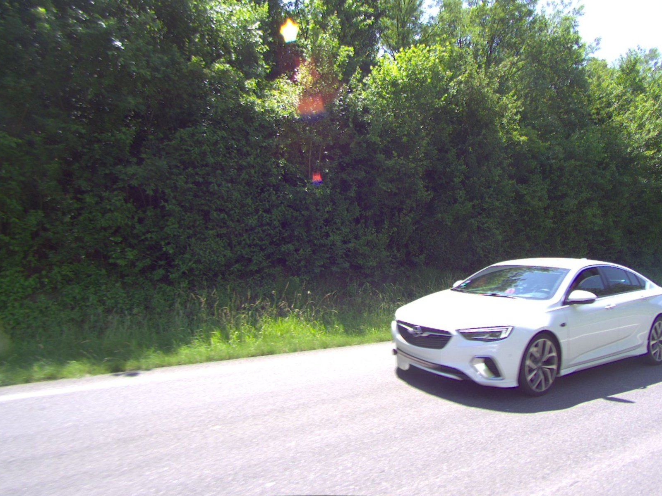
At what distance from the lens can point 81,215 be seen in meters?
8.84

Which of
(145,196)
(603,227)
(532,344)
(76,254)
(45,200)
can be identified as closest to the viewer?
(532,344)

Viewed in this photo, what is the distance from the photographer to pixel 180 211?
9.62 metres

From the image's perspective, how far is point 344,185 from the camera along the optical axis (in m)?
13.9

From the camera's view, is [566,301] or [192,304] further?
[192,304]

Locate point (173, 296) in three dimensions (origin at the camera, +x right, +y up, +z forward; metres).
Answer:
(-3.64, -1.06, 9.29)

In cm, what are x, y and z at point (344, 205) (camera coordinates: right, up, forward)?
(42, 128, 1267)

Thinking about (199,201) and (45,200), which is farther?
(199,201)

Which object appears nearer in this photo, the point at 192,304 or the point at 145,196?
the point at 192,304

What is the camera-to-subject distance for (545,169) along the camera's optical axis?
17.6 m

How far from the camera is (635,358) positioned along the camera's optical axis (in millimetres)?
5995

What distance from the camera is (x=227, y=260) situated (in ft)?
36.5

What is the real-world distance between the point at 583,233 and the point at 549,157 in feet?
14.0

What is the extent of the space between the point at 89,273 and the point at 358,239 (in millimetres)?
7046

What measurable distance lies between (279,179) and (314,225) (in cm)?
159

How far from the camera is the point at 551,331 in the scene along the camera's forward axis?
16.3ft

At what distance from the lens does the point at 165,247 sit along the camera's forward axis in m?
9.44

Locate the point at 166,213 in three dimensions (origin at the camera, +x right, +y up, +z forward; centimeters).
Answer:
(-403, 81, 988)

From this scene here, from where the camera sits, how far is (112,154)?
9178 millimetres

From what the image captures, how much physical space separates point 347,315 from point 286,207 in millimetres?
3704

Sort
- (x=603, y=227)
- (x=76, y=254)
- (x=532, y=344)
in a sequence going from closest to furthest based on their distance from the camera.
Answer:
(x=532, y=344) < (x=76, y=254) < (x=603, y=227)

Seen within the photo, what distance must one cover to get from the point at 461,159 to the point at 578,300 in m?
10.2

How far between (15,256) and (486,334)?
380 inches
